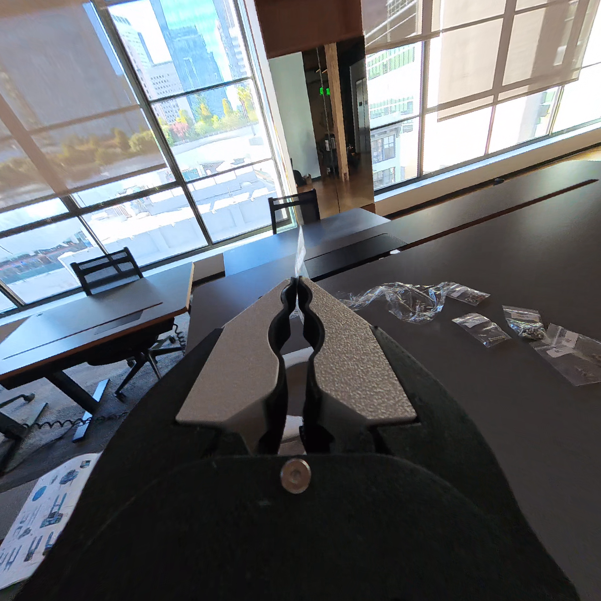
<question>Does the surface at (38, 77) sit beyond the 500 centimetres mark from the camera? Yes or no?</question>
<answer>No</answer>
